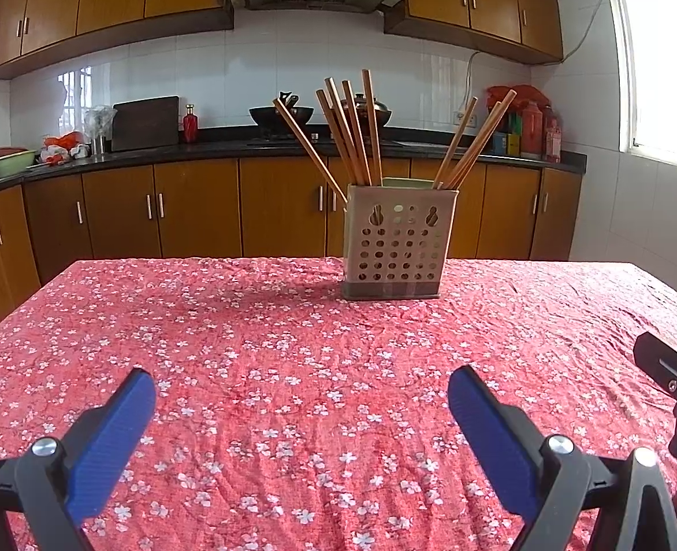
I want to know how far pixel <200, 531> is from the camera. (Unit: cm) 15.4cm
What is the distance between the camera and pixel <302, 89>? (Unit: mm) 1828mm
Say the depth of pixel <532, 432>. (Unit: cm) 7.4cm
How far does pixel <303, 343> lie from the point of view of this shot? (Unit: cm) 35.0cm
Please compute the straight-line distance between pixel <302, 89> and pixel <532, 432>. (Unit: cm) 208.5cm
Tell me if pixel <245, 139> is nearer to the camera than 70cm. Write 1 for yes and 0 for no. 0
